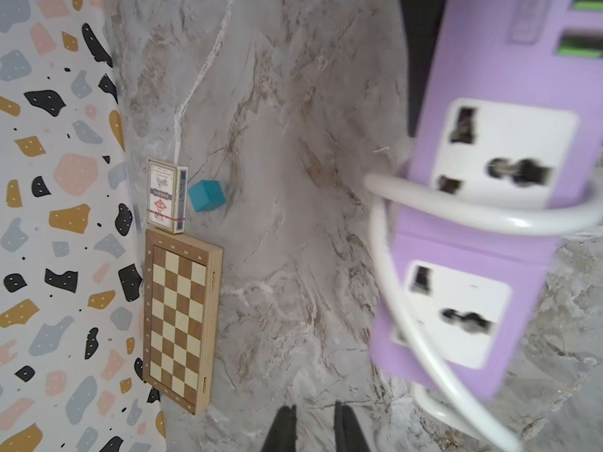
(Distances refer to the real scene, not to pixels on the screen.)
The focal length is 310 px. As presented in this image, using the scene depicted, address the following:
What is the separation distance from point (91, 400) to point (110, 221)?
0.860ft

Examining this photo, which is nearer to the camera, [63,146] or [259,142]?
[259,142]

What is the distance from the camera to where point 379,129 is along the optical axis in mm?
311

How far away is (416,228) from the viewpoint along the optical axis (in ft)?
0.33

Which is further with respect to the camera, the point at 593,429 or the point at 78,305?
the point at 78,305

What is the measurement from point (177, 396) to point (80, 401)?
0.476 feet

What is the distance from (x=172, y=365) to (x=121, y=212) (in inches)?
9.90

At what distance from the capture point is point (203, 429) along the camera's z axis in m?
0.48

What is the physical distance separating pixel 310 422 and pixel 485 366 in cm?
34.2

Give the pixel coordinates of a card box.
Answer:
[167, 195]

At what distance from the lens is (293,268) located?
374mm

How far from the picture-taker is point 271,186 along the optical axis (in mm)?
380

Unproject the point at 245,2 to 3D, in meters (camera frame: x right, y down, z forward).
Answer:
(-0.062, -0.238, 0.374)

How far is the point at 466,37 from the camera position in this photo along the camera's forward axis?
0.288 ft

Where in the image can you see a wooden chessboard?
(180, 319)

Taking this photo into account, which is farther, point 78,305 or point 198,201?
point 78,305

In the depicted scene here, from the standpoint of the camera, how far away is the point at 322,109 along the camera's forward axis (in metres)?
0.34

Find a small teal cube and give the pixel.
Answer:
[206, 195]

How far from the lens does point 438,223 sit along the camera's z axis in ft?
0.32

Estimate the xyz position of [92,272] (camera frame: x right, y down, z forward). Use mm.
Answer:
(-321, 68, 489)
